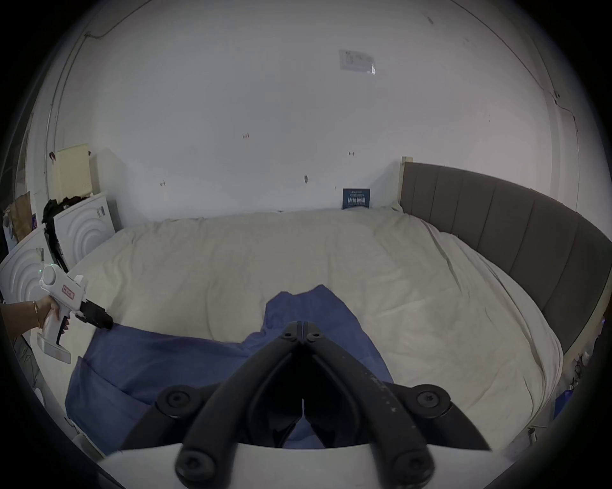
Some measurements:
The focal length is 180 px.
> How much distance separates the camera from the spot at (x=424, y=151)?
Around 93.6 centimeters
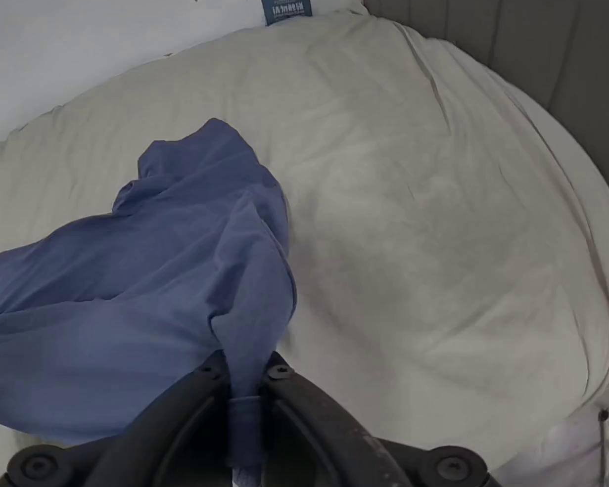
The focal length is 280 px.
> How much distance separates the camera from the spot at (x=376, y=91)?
Around 42.9 centimeters
